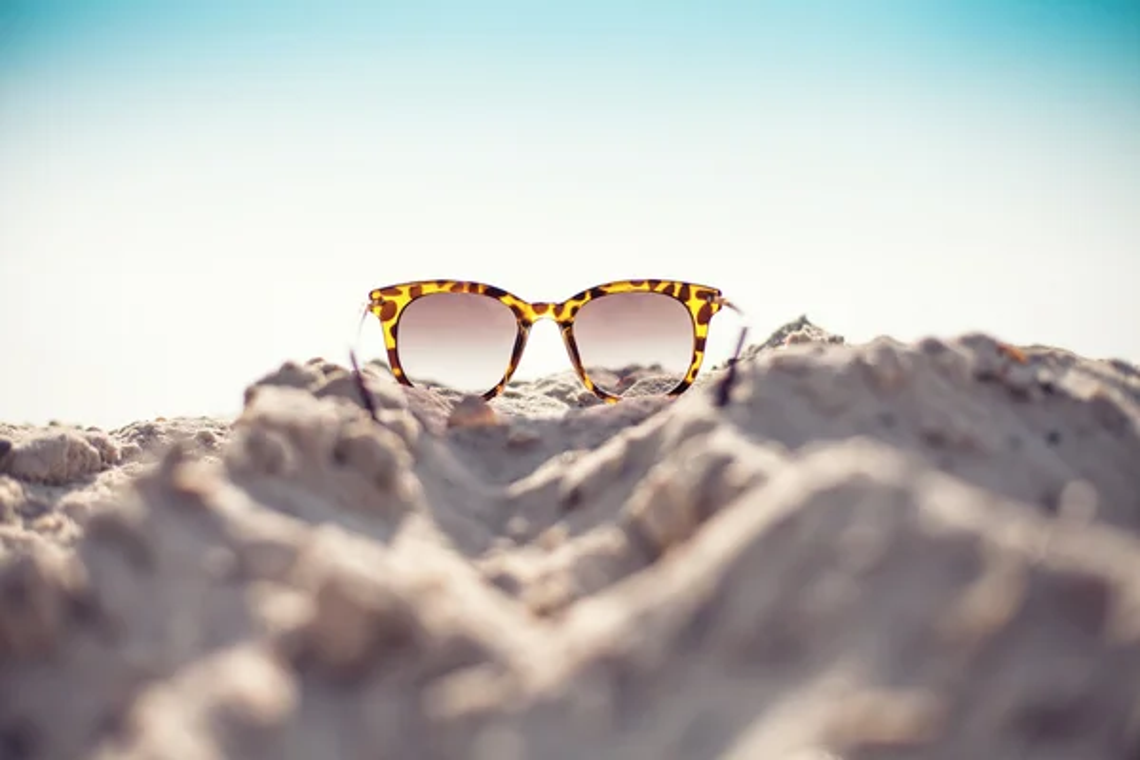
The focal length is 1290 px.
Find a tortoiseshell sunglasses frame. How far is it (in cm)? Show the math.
Pixel: (548, 310)
Opposite edges: (365, 314), (738, 310)
Size in pixels = sqrt((738 - 365)^2 + (314 - 310)^2) = 373 px
Physical size ≈ 15.8 cm
Distance = focal length * physical size / size in pixels = 1290 * 15.8 / 373 = 54.6 cm
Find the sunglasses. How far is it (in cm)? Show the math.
Pixel: (588, 325)
Opposite edges: (352, 356), (743, 337)
Size in pixels = sqrt((743 - 352)^2 + (356 - 337)^2) = 391 px
Physical size ≈ 16.7 cm
Distance = focal length * physical size / size in pixels = 1290 * 16.7 / 391 = 55.1 cm
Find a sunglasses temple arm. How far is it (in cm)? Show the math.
Pixel: (358, 369)
Opposite edges: (365, 304), (375, 420)
Size in pixels = sqrt((375 - 365)^2 + (420 - 304)^2) = 116 px
Physical size ≈ 3.8 cm
Distance = focal length * physical size / size in pixels = 1290 * 3.8 / 116 = 42.3 cm
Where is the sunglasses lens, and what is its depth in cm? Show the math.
Pixel: (456, 341)
Opposite edges: (398, 341), (513, 342)
Size in pixels = sqrt((513 - 398)^2 + (342 - 341)^2) = 115 px
Physical size ≈ 4.9 cm
Distance = focal length * physical size / size in pixels = 1290 * 4.9 / 115 = 55.0 cm
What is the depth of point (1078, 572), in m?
0.28
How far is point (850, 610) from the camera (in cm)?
29.1
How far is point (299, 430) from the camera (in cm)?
35.4
